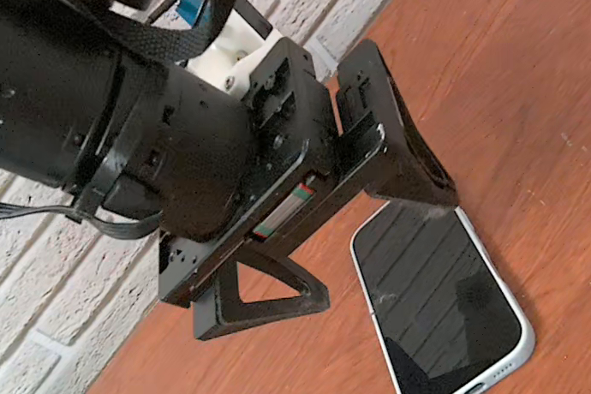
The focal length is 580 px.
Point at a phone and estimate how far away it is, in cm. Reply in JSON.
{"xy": [453, 327], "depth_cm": 30.1}
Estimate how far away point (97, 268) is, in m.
0.602
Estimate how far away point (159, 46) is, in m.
0.196
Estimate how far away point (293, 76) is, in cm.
22.1
